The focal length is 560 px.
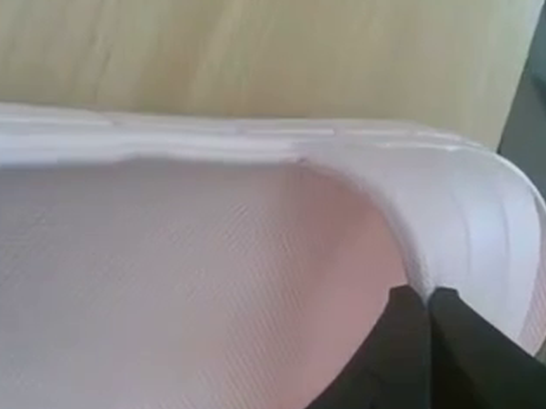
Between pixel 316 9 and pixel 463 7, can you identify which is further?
pixel 463 7

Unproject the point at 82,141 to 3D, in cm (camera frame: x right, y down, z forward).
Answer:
(-4.1, -1.4, 13.3)

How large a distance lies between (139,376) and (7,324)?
0.035 meters

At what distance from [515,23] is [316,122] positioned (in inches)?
4.20

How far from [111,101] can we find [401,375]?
100 mm

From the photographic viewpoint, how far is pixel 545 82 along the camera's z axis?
1.145 metres

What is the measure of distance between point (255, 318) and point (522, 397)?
0.353 feet

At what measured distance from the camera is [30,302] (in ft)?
0.451

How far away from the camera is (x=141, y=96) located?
14.4cm

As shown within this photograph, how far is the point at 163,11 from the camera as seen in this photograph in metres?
0.143

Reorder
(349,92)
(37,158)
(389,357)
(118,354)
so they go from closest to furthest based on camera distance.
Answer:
(389,357) < (37,158) < (118,354) < (349,92)

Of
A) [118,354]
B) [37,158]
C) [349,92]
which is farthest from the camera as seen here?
[349,92]

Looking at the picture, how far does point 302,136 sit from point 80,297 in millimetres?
70

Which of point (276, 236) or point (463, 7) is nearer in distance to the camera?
point (276, 236)

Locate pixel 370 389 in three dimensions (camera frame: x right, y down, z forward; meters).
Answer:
(0.012, 0.022, 0.066)

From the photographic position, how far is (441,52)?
0.196 m

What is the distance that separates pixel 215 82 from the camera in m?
0.154

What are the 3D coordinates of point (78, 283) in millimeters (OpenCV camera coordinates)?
(-45, 19, 142)

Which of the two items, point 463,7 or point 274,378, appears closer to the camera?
point 274,378

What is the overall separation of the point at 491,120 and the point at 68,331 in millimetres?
170

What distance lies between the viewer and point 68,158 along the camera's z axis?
0.133 m

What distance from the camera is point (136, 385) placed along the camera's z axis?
154mm

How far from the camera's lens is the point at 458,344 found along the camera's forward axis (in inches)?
3.03
